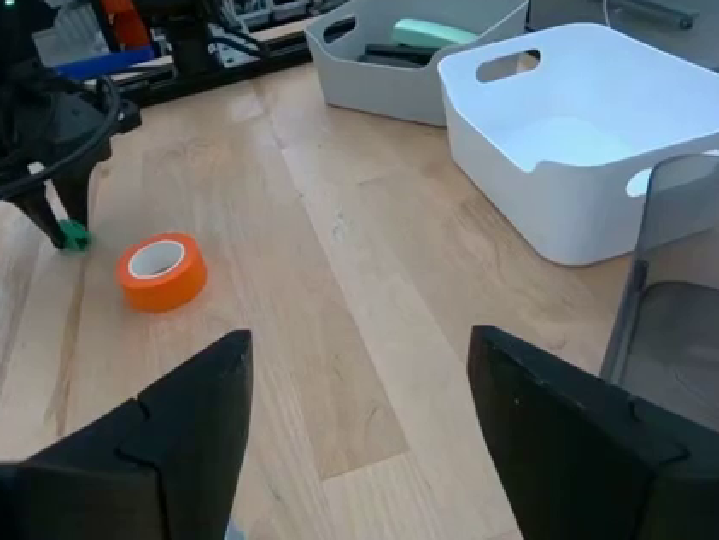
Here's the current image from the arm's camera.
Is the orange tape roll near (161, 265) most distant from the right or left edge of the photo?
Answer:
Right.
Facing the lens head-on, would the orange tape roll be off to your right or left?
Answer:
Right.
